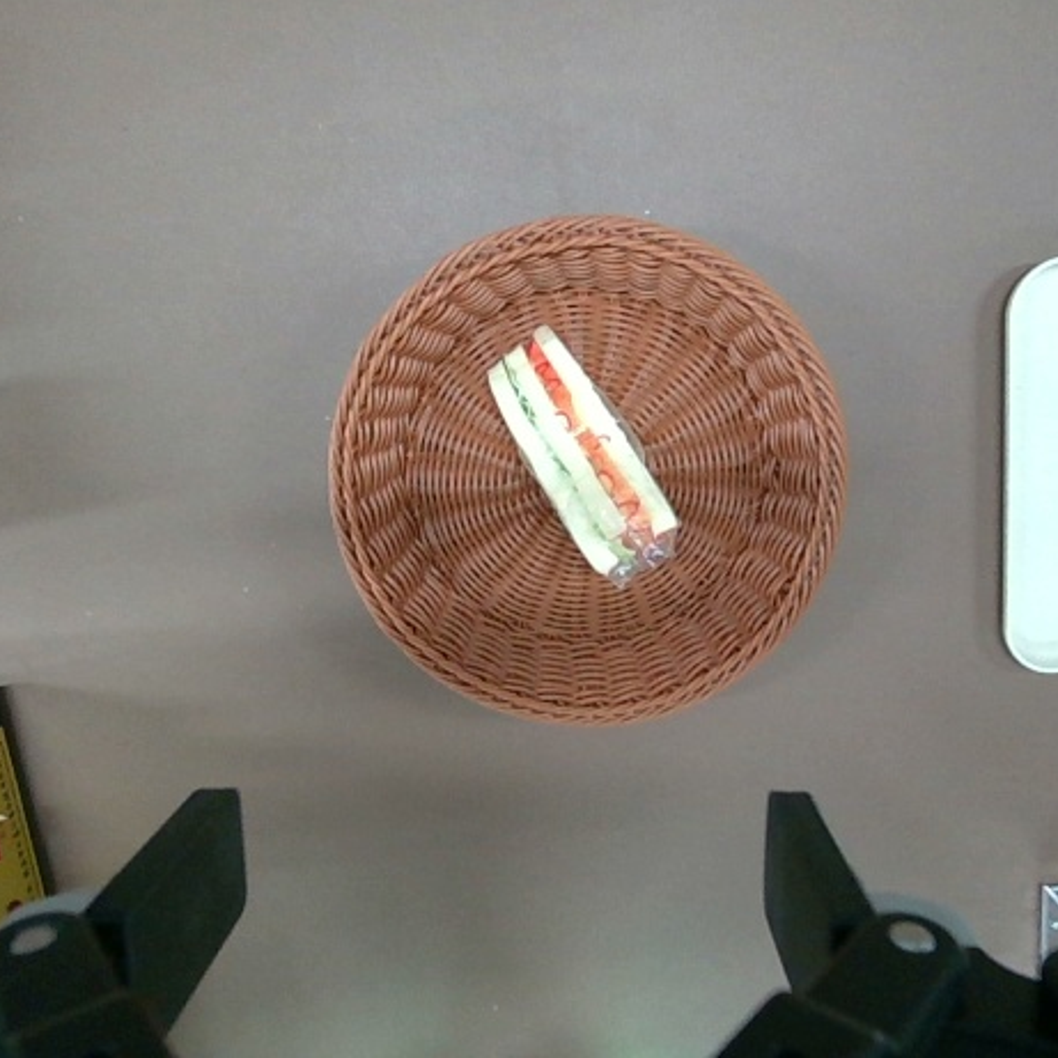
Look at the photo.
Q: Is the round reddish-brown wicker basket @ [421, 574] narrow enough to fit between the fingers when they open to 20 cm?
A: no
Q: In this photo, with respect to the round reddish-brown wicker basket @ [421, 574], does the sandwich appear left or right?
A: right
